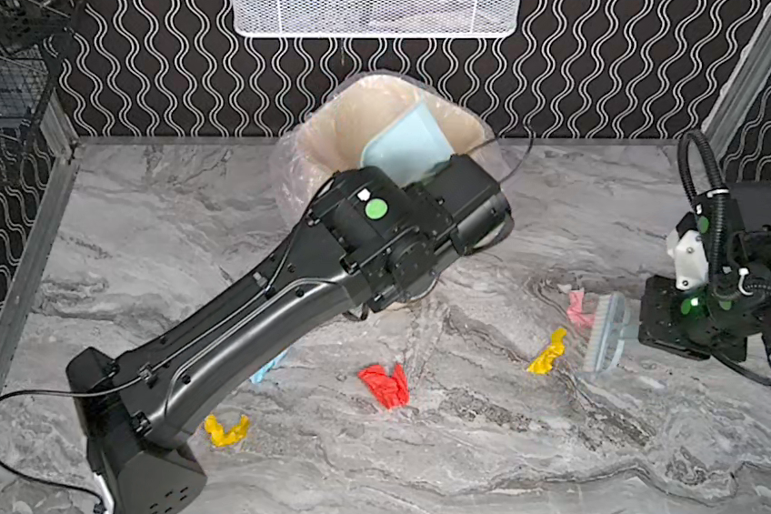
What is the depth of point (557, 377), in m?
0.948
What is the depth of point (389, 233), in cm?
46.2
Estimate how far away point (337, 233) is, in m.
0.473
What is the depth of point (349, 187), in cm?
48.8
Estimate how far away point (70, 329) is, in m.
0.994
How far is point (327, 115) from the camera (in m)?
0.911
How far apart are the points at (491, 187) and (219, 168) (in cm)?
75.0
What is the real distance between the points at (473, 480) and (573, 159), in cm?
60.7
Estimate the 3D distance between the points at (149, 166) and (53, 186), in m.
0.191
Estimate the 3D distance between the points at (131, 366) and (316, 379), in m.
0.513
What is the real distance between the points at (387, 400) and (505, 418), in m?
0.161
